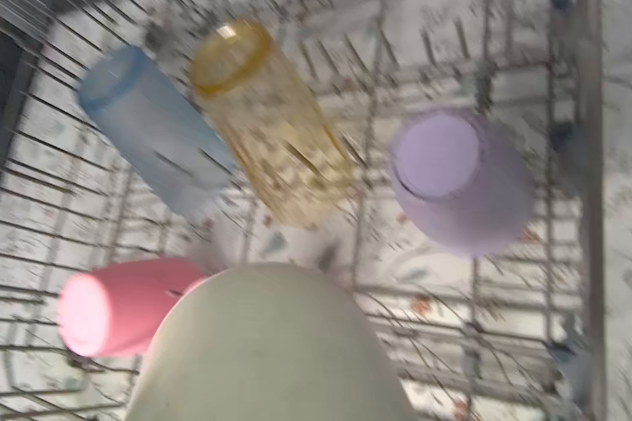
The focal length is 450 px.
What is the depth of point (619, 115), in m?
0.322
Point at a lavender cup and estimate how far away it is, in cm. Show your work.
Position in the image: (462, 183)
Opposite edges: (404, 212), (517, 152)
Size in pixels = √((517 − 404)² + (212 − 152)²) = 128 px
Physical size ≈ 6.7 cm
Distance from the camera = focal length × physical size / size in pixels = 450 × 6.7 / 128 = 23.6 cm
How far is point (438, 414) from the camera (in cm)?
32.4
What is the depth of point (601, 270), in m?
0.172
